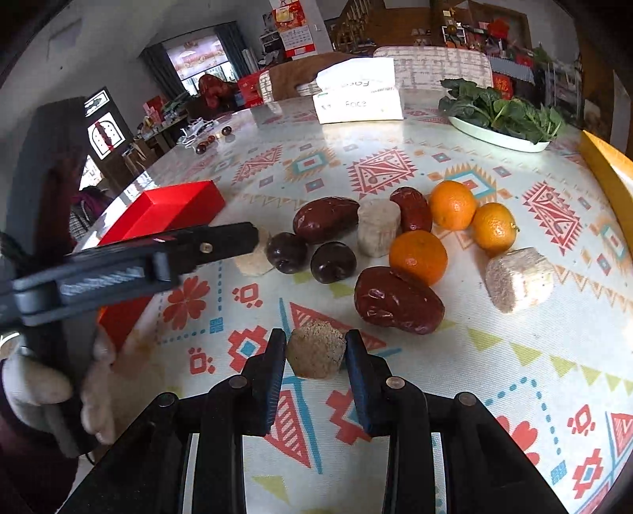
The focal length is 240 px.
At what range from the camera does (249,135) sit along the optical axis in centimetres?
45.2

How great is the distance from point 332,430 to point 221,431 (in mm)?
72

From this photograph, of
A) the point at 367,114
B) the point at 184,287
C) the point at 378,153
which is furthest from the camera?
the point at 367,114

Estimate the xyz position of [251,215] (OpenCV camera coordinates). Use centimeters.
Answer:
(-6.3, -5.9, 24.0)

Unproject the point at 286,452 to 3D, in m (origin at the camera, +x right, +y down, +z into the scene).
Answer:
(-0.014, 0.094, 0.101)

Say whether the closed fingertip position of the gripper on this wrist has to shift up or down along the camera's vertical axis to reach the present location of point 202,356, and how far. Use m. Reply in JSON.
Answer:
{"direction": "down", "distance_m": 0.023}

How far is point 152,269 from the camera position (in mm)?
80

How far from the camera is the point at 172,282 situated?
3.26 inches

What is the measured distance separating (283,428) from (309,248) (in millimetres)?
124

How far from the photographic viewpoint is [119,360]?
17.2 centimetres

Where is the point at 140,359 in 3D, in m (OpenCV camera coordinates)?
(-0.152, 0.077, 0.166)

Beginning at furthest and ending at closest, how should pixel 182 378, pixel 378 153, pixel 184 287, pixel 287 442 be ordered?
pixel 378 153 > pixel 184 287 > pixel 182 378 > pixel 287 442

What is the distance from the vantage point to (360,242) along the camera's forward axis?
161 mm

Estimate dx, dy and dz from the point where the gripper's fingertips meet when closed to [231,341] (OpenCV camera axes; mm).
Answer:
(-56, 10, 24)

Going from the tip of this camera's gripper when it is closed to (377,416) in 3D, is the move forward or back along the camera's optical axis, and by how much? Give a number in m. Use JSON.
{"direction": "back", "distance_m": 0.066}

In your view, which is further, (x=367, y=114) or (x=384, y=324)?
(x=367, y=114)

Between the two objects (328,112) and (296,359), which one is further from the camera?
(328,112)

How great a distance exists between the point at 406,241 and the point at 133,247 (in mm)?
132

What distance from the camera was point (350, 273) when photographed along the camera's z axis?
0.490ft

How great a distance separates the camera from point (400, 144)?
0.255 metres

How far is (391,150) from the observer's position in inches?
9.86

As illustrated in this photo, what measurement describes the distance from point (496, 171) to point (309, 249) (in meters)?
0.215

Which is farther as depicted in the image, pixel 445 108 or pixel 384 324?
pixel 445 108

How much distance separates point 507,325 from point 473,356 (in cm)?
3.1

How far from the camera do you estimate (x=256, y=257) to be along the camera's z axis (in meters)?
0.170

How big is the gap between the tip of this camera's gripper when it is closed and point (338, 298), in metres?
0.034

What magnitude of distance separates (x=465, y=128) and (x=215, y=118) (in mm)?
3709
